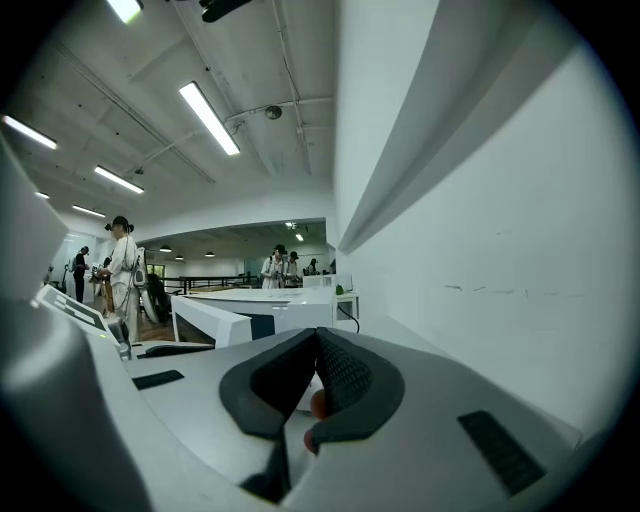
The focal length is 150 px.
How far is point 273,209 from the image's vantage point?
2908 millimetres

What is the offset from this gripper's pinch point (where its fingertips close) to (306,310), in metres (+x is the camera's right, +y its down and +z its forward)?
(-0.013, 0.048, 0.147)

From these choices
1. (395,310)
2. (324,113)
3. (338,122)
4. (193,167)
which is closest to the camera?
(395,310)

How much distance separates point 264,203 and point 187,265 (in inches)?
151.43

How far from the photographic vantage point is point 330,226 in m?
2.807

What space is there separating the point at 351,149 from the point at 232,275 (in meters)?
4.543

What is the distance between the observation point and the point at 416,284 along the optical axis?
0.598 metres

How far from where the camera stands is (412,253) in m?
0.625

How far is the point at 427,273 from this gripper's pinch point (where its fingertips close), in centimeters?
60.1

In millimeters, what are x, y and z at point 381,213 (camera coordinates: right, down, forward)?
(430, -267, 961)

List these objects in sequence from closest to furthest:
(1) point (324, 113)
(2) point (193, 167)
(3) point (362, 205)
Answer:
(3) point (362, 205)
(1) point (324, 113)
(2) point (193, 167)

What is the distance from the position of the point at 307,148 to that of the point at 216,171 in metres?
2.181

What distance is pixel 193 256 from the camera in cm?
423.4

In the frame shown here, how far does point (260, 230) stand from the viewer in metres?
4.534

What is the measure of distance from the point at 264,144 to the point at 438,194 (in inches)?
106.75

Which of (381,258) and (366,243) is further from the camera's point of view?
(366,243)

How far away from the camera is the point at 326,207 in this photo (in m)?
2.851

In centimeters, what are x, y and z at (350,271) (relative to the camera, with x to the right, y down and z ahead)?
(52.1, 29.7, 236.9)

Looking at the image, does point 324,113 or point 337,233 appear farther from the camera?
point 337,233

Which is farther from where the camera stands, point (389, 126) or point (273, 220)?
point (273, 220)

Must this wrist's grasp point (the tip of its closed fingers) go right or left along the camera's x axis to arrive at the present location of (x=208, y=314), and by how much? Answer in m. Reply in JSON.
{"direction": "left", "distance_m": 0.144}

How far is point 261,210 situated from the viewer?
292.0cm

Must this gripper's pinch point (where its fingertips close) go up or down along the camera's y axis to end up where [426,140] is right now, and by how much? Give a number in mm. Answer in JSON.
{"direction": "up", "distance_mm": 447}

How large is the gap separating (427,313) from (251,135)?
2896mm

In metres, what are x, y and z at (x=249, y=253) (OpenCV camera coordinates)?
(-2.168, 0.020, 4.561)

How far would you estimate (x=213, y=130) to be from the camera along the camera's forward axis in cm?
133.0

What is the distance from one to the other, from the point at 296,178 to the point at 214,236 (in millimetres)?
3300
